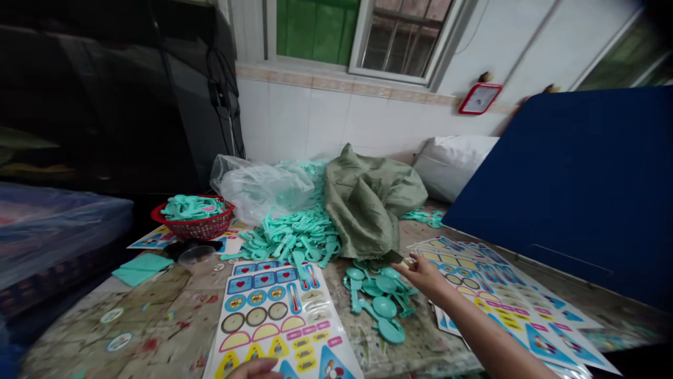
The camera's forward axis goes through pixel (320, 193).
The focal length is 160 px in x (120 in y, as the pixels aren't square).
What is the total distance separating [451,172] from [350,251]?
815 mm

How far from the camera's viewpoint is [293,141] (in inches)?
45.73

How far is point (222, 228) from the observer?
50.3 centimetres

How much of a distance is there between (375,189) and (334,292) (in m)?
0.444

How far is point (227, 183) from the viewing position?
48.4 cm

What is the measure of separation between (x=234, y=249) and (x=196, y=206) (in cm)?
19.2

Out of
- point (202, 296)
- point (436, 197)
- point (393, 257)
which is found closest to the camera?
point (202, 296)

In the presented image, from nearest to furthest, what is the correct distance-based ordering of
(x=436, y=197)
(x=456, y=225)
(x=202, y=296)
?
1. (x=202, y=296)
2. (x=456, y=225)
3. (x=436, y=197)

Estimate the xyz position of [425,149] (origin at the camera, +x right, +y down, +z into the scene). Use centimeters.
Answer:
(61.5, -34.4, 97.0)

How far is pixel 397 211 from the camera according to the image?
711mm

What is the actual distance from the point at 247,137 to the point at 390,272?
124.1 centimetres

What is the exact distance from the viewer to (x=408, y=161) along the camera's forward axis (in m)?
1.045

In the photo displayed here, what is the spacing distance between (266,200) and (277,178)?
0.109 metres

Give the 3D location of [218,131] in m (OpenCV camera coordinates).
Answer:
(-0.513, -0.413, 0.821)

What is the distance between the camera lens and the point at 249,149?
1143 millimetres

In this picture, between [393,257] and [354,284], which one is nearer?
[354,284]

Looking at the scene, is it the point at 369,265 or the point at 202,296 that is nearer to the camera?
the point at 202,296

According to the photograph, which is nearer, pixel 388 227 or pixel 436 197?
pixel 388 227

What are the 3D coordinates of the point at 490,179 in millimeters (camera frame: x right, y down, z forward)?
(577, -66, 563)

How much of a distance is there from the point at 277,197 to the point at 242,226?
0.592 feet

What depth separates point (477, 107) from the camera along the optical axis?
3.567ft

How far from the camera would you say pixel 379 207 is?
0.510 m

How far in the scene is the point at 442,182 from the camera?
2.906 ft
